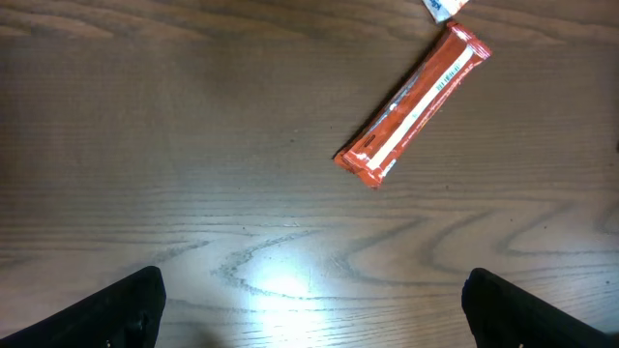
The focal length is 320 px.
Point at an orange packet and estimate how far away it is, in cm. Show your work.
Pixel: (368, 158)
Edge pixels: (355, 173), (472, 35)
Apparent size = √((472 − 355)² + (173 − 35)²) = 181 px
Actual size ≈ 17.0 cm
Distance = focal length × actual size ÷ apparent size = 320 × 17.0 ÷ 181 = 30.1 cm
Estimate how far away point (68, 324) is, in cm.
6.3
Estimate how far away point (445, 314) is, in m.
0.354
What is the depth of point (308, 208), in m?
0.306
